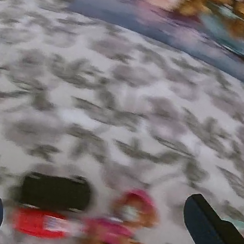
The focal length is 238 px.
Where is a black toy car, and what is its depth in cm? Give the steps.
Location: (53, 192)
Opposite edges: (17, 188), (91, 198)
Size in the image = √((91 − 17)² + (198 − 188)²) = 75 px
Real size ≈ 7.3 cm
Distance = focal length × real size ÷ size in the image = 238 × 7.3 ÷ 75 = 23.2 cm
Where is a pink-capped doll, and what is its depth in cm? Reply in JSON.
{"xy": [123, 224], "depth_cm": 20.7}
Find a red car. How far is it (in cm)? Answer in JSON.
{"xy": [40, 222], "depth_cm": 21.2}
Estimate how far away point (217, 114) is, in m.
0.323
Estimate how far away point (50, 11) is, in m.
0.414
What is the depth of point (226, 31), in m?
0.327
